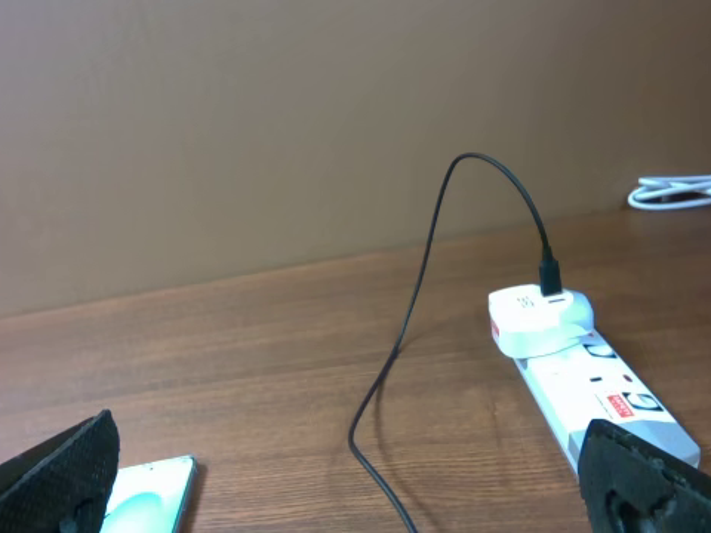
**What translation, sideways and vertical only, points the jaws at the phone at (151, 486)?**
14.1 centimetres left and 21.2 centimetres down.

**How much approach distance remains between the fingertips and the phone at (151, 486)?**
Approx. 17.0 centimetres.

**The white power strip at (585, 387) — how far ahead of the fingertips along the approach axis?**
Approx. 18.0 centimetres.

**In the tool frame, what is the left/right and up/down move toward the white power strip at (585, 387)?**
15.3 centimetres right and 13.1 centimetres down.

